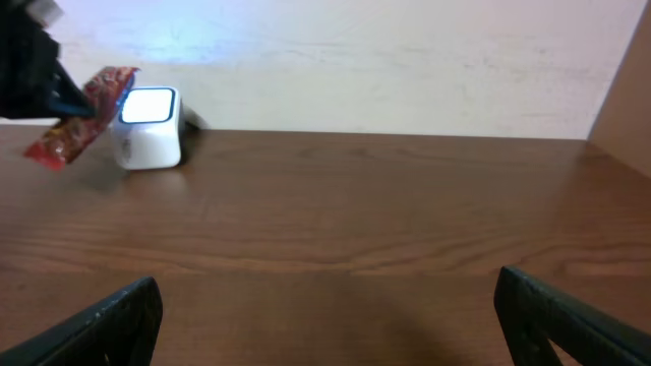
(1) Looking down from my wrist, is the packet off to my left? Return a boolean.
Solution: true
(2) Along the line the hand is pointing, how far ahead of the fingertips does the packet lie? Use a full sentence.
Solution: The packet lies ahead of the gripper tips, along the gripper axis, by 0.275 m.
